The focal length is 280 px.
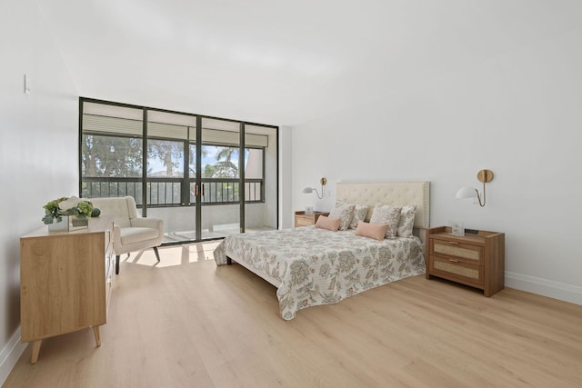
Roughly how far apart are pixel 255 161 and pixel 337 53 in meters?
3.70

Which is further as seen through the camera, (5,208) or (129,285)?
(129,285)

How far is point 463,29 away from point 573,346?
2693 millimetres

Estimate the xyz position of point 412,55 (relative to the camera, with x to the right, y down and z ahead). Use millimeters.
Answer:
(1333, -1518, 3051)

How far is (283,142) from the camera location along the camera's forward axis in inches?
250

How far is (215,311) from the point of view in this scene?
2.55 meters

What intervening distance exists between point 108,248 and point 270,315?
4.99 feet

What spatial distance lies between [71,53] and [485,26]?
417 cm

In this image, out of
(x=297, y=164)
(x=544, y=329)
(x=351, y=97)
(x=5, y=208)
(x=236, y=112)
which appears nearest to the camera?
(x=5, y=208)

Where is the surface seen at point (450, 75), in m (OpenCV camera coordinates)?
(2.03, -1.50, 3.53)

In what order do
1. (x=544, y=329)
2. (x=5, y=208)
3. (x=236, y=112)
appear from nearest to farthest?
(x=5, y=208), (x=544, y=329), (x=236, y=112)

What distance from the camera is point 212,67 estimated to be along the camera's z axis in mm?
3340

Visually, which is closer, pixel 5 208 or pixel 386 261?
pixel 5 208

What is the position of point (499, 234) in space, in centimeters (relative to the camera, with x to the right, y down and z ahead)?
(223, 44, 297)

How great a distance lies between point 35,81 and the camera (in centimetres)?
223

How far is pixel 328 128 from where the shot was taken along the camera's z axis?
545 cm

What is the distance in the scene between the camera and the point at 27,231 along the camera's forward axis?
2082 millimetres

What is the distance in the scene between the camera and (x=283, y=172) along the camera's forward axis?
251 inches

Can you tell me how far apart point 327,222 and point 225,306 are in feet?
7.05

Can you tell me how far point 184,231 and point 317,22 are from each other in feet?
14.5

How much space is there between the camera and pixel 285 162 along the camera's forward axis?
21.1ft

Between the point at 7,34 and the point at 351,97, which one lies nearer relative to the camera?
the point at 7,34

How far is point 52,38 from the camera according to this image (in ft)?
8.77
